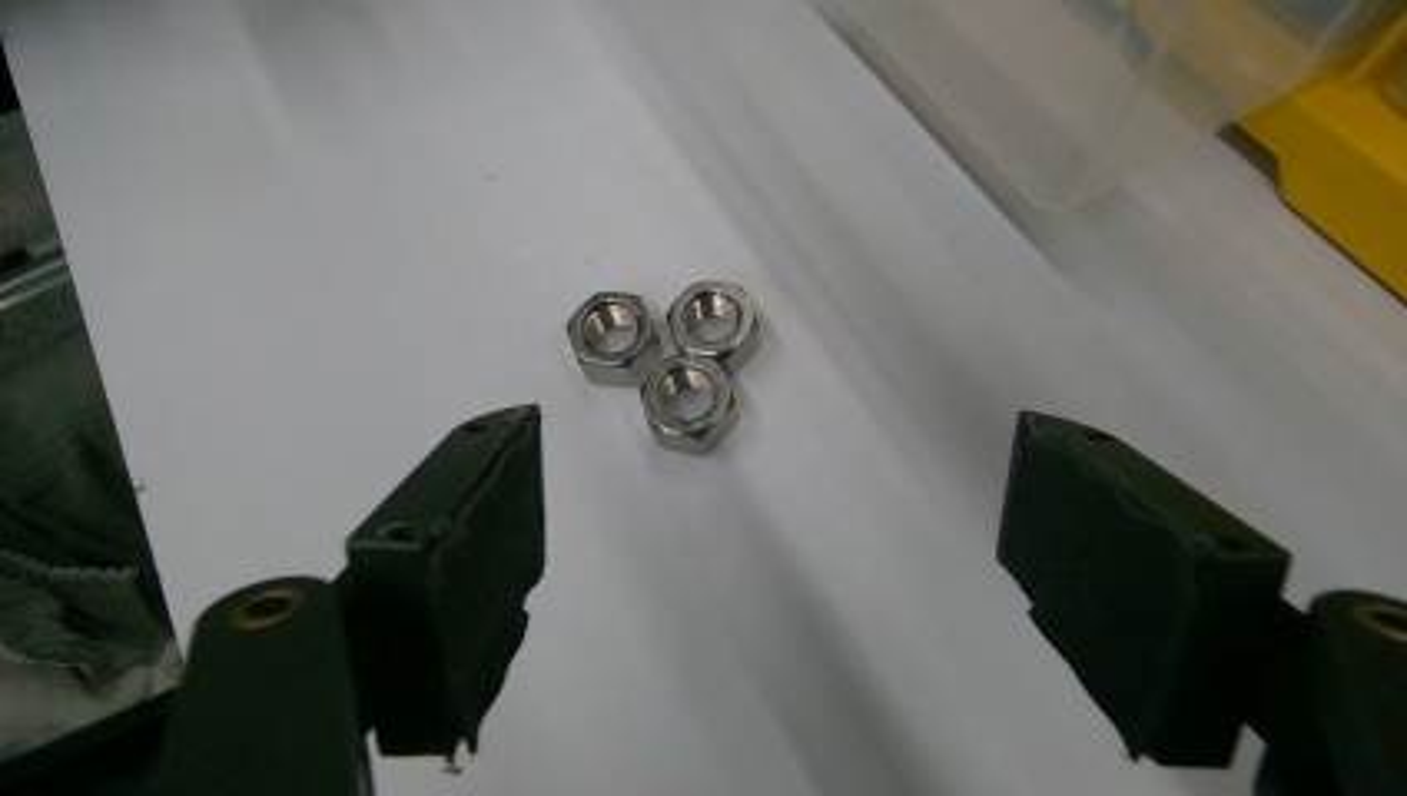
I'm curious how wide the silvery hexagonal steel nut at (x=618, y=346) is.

~2.2 centimeters

